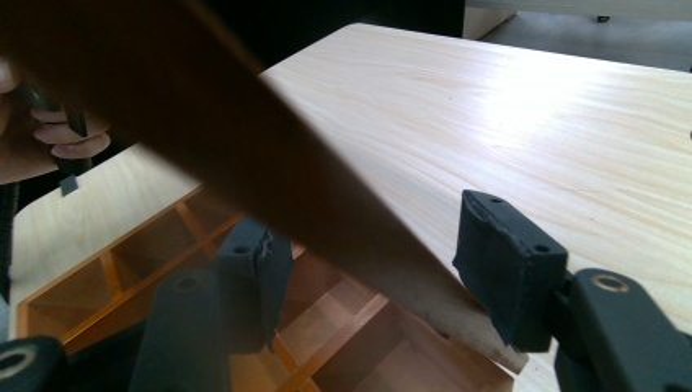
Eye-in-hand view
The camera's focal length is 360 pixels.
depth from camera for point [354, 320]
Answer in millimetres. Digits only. 185
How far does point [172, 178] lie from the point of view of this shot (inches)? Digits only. 16.9
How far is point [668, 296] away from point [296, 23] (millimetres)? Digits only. 948
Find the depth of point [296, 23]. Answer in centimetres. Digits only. 93.5
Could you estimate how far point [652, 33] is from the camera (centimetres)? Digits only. 153.9
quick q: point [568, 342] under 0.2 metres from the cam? Yes.
